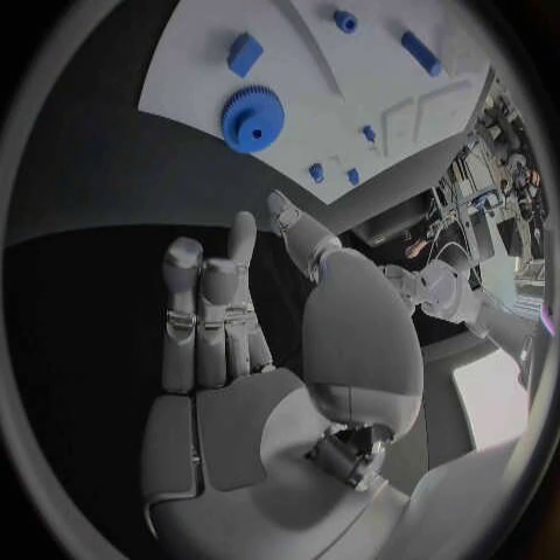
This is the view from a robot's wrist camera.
Work out how far the gear located at (253, 118) is from the camera's viewpoint. [meters] Reply in plain English.
Answer: The depth of the gear located at (253, 118) is 0.103 metres.
